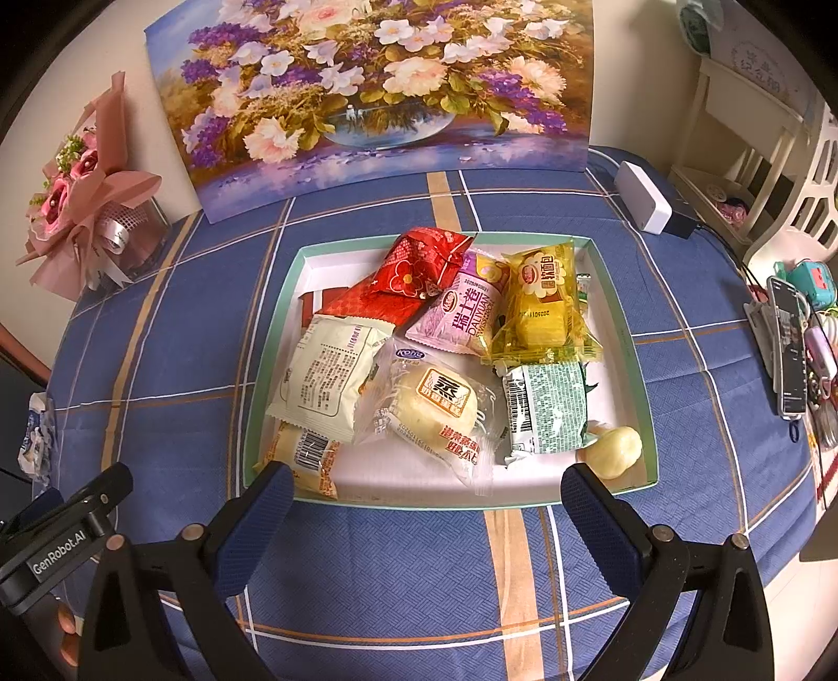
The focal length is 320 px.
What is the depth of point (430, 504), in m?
0.208
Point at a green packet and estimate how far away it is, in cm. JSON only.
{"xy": [547, 409], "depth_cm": 18.8}
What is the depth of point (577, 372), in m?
0.186
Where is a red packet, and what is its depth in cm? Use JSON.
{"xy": [414, 278], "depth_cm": 24.9}
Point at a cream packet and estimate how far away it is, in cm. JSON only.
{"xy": [330, 377], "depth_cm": 19.5}
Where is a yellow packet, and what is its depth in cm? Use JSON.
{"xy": [541, 304], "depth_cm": 18.8}
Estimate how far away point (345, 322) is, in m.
0.217
